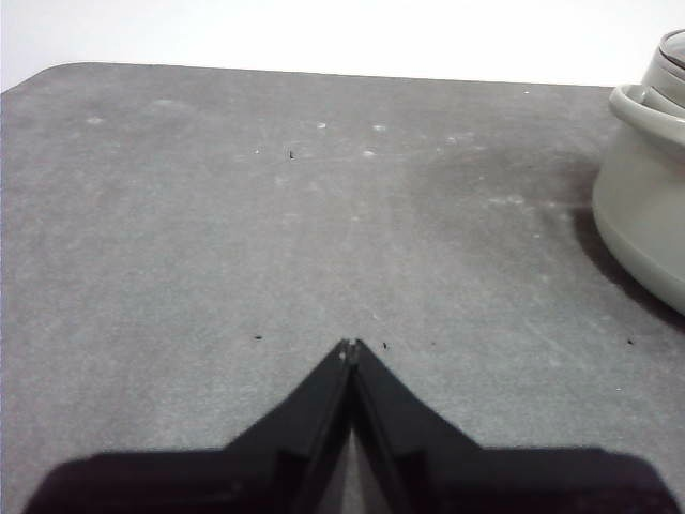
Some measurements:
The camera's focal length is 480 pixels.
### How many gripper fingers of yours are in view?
Two

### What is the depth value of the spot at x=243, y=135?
0.504 m.

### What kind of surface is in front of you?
It is a flat, mottled grey surface with small dark specks and pale marks.

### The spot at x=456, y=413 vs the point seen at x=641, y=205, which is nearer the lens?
The spot at x=456, y=413.

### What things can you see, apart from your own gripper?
A pale rounded container and a grey surface

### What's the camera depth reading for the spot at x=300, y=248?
0.346 m.

